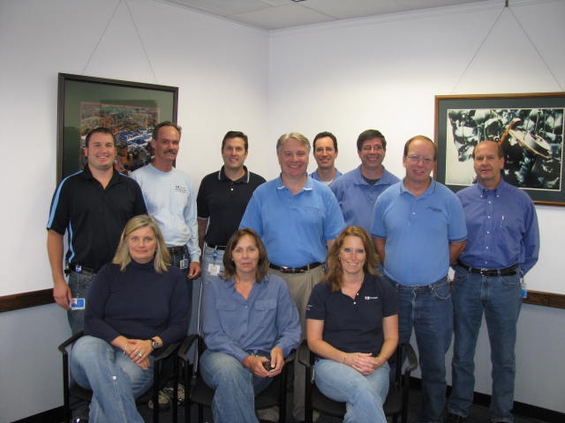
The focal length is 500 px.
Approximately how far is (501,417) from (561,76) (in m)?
2.20

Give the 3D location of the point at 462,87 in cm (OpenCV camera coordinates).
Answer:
(130, -90, 357)

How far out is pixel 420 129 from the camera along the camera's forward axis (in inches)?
149

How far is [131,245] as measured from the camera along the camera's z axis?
8.70 ft

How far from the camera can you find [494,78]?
344 cm

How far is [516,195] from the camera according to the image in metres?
2.96

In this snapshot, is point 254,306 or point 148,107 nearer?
point 254,306

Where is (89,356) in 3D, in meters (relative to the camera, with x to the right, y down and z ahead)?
(-0.93, 0.70, 2.39)

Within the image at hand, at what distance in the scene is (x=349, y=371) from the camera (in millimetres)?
2408

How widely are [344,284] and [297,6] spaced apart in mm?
2226

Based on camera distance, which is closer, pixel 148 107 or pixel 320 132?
pixel 148 107

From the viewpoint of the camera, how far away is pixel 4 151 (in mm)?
2822

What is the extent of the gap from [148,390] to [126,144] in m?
1.66

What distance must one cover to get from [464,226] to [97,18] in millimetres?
2620

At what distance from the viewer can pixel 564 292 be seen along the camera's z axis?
3279mm

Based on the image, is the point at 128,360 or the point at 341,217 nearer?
the point at 128,360

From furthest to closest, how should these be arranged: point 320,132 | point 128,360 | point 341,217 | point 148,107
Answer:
point 320,132, point 148,107, point 341,217, point 128,360

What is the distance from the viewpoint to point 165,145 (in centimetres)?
324

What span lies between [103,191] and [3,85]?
0.82 meters

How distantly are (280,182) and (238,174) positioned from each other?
699mm

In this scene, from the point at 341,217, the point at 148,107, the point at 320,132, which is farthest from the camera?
the point at 320,132

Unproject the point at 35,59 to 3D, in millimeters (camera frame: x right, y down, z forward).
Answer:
(-1452, -896, 2912)

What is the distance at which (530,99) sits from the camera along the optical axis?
10.8 ft
